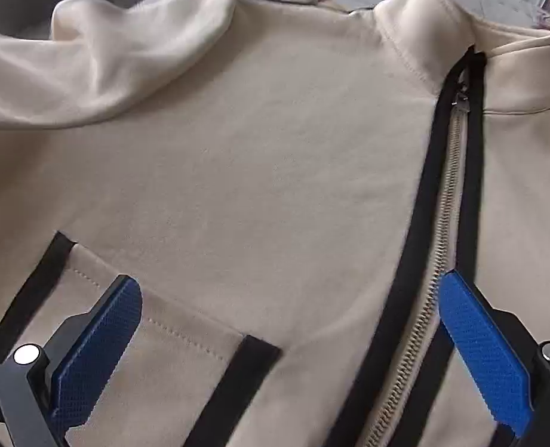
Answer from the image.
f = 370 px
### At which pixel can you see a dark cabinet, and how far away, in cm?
No dark cabinet in this image.

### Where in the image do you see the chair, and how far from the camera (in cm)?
No chair in view.

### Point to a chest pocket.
(172, 348)

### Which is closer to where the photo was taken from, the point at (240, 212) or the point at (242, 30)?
The point at (240, 212).

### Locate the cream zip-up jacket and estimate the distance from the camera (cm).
(262, 151), 20 centimetres

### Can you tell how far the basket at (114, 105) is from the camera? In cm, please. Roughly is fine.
Can't see any basket.

